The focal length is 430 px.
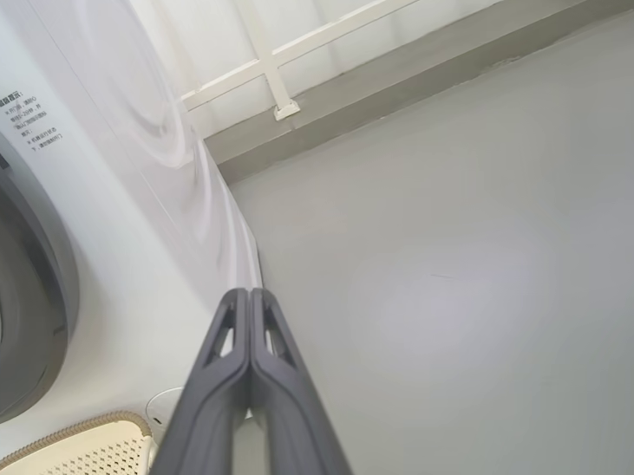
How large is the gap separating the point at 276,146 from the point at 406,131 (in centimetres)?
33.7

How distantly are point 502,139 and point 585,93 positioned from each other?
191 mm

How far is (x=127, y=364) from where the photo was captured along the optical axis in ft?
1.527

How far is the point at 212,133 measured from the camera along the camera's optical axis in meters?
1.361

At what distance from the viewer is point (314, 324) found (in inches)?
27.95

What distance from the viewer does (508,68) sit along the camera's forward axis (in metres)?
1.192

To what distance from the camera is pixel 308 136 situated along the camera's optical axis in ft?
3.985

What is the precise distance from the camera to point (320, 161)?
115.4 centimetres

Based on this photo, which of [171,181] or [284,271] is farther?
[284,271]

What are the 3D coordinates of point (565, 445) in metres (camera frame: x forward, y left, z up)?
(0.469, -0.249, -0.212)

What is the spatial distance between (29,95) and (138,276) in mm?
186

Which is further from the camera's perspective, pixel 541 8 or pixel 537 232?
pixel 541 8

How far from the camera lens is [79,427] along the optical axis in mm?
489

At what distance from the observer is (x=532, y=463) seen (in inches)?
18.20

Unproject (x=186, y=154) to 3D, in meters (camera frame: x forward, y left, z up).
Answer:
(0.630, 0.197, 0.125)

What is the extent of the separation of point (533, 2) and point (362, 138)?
1.899ft

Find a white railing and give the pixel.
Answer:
(375,7)

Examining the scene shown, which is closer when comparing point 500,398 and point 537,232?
point 500,398
